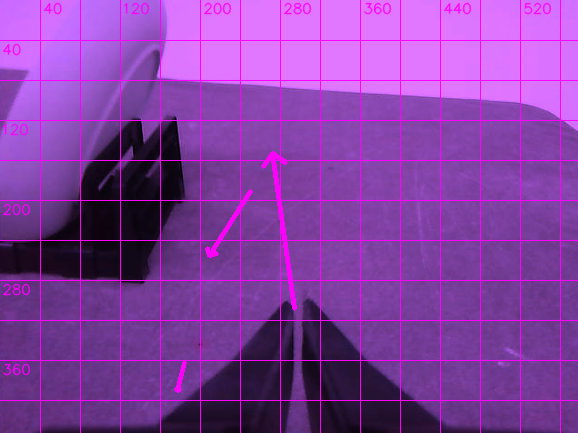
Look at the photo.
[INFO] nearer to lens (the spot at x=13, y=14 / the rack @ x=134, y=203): the rack @ x=134, y=203
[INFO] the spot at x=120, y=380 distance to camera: 23 cm
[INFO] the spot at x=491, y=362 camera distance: 25 cm
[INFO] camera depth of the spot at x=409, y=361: 25 cm
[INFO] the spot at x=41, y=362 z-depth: 23 cm
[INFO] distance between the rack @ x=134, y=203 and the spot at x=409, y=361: 20 cm
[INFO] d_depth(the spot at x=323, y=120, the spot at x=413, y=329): 31 cm
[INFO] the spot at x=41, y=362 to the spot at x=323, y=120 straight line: 45 cm
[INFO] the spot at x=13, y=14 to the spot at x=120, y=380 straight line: 66 cm
